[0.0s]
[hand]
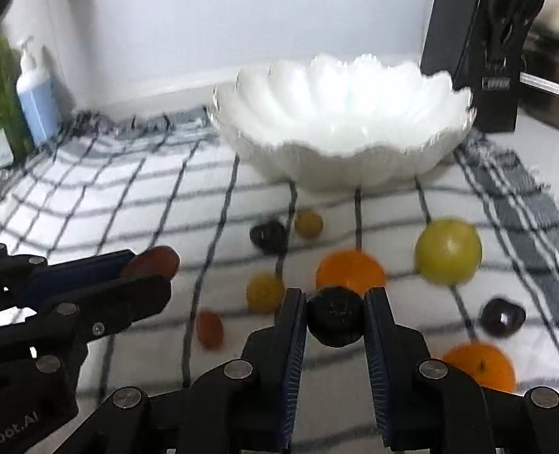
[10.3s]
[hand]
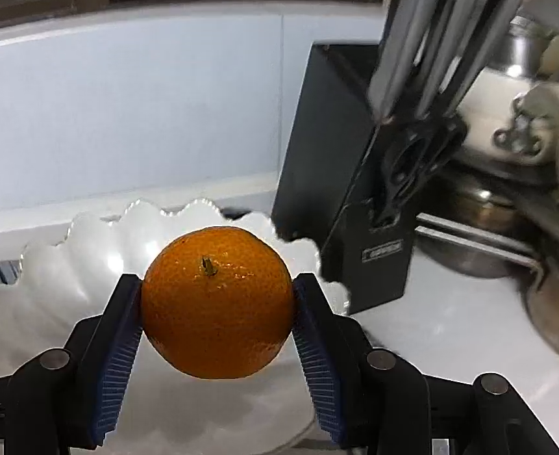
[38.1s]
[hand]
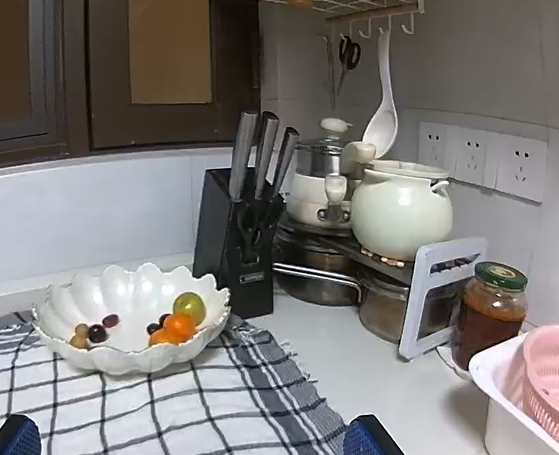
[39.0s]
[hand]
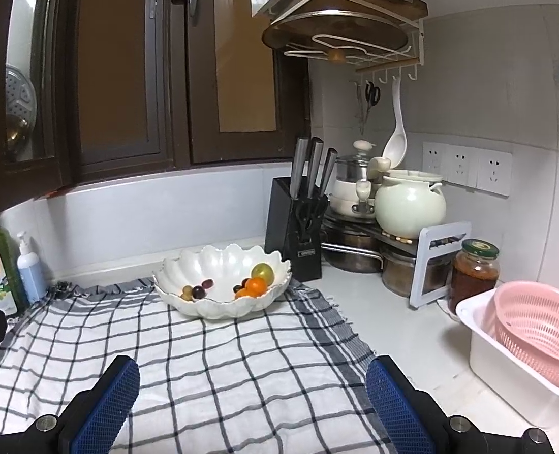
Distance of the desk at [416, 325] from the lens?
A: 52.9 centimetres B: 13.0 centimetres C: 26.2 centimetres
A
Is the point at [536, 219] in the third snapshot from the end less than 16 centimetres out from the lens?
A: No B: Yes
A
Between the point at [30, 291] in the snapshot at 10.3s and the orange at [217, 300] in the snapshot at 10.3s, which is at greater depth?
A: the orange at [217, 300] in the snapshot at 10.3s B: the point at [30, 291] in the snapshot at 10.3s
B
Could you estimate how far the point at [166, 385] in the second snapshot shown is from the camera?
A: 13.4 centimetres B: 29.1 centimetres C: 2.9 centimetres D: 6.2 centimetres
B
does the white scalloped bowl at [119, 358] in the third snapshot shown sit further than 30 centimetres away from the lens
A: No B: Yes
B
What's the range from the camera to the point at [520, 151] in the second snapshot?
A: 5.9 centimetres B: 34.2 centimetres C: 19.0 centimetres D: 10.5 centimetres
B
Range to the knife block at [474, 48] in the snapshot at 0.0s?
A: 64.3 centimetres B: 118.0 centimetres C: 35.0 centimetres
C
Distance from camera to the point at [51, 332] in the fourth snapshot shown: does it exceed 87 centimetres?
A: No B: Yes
A
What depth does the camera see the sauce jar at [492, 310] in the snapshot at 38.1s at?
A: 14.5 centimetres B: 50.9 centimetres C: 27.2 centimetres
B
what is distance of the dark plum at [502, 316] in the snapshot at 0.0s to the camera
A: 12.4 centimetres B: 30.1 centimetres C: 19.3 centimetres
C
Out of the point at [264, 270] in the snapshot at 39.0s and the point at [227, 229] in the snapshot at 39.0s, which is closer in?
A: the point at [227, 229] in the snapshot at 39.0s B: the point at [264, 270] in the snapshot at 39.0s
B
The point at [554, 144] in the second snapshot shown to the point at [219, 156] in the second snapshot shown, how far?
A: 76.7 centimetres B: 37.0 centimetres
B
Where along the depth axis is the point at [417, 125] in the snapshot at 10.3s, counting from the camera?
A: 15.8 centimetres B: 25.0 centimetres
B
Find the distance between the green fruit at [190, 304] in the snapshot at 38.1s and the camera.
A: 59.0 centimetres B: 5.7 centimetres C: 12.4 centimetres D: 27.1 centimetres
A
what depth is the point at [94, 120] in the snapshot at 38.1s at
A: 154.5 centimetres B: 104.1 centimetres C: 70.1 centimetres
C
